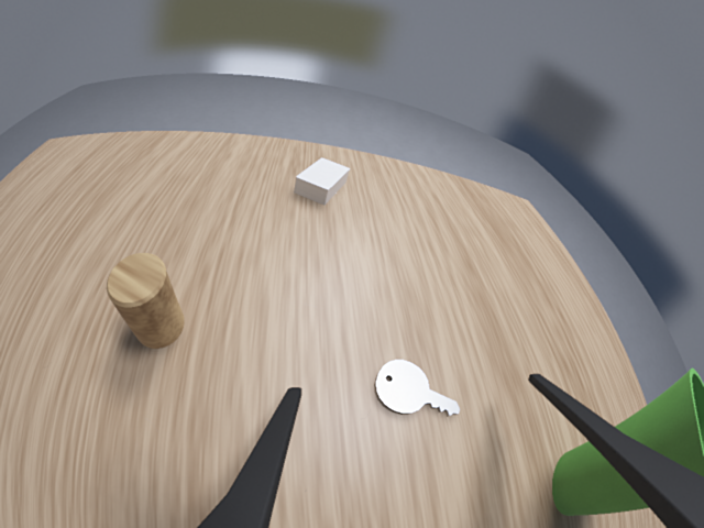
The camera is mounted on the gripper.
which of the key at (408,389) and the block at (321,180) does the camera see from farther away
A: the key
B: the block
B
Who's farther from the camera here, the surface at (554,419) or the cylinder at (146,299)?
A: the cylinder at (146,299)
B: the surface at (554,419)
B
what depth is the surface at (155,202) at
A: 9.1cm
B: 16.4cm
B
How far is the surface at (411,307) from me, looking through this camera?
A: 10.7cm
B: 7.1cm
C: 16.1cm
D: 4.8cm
C
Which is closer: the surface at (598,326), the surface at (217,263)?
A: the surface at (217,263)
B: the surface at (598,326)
A
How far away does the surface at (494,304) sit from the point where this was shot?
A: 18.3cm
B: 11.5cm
A
